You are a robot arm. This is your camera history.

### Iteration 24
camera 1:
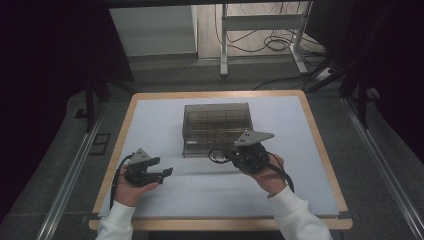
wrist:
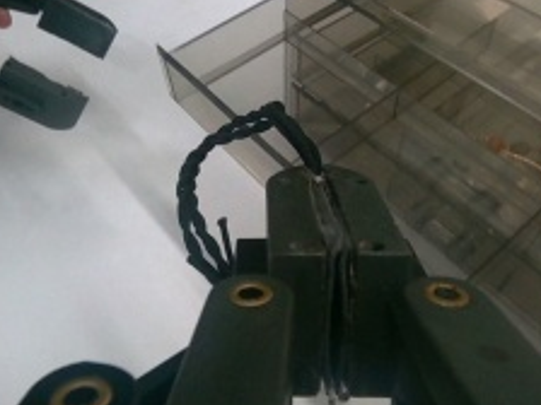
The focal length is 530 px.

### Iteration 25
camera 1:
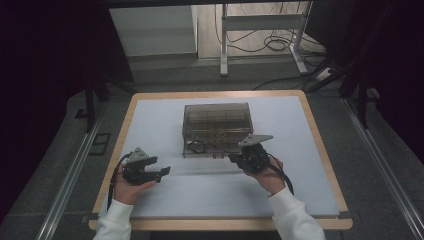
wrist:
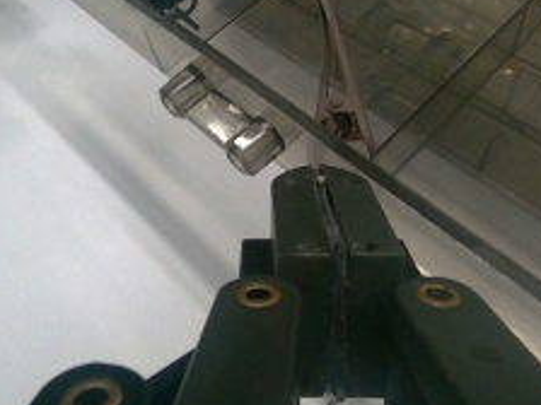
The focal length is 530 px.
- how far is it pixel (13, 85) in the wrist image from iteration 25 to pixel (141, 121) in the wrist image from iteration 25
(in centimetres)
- That's roughly 7.6 centimetres.
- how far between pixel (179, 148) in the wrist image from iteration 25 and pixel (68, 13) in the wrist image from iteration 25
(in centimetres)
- Straight line: 11.9 centimetres.
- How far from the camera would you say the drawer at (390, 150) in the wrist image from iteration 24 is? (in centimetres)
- Around 25.4 centimetres.
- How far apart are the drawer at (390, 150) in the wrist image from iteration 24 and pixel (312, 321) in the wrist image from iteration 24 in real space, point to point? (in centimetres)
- Close to 18.5 centimetres.
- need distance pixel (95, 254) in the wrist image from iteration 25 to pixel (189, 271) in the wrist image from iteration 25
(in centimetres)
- approx 3.9 centimetres
